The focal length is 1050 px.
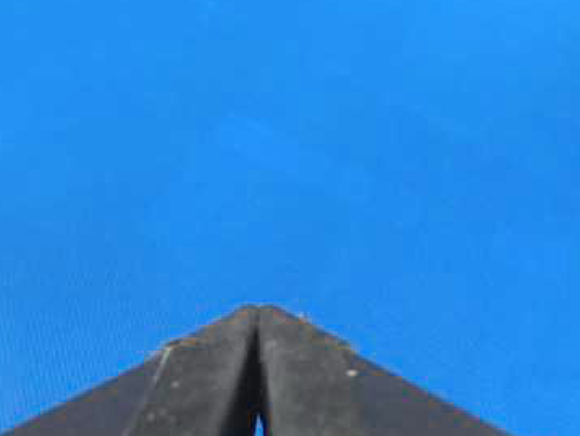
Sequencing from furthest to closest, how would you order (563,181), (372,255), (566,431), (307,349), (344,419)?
(563,181) > (372,255) > (566,431) > (307,349) > (344,419)

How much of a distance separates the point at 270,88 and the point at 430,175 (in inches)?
2.50

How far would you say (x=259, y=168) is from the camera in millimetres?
340

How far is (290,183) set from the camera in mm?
338

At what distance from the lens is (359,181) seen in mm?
346

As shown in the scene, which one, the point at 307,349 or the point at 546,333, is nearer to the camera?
the point at 307,349

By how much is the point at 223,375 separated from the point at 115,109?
236mm

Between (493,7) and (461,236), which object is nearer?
(461,236)

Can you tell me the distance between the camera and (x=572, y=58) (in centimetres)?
42.6

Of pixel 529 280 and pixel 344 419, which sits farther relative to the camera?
pixel 529 280

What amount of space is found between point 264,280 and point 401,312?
0.137ft

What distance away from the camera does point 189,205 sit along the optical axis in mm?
322

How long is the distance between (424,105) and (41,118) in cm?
13.6

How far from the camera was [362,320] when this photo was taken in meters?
0.305

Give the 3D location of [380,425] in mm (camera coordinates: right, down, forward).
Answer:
(9, 20, 102)

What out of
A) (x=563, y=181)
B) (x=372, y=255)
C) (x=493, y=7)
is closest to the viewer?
(x=372, y=255)

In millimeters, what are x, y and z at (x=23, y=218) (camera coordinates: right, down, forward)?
(-78, 0, 305)

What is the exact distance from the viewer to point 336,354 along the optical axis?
0.127 metres

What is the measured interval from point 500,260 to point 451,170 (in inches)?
1.61

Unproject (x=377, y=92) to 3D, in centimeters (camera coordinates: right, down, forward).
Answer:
(3.1, -4.5, 38.2)

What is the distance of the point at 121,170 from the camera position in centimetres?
32.6

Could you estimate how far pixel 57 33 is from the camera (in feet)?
1.198
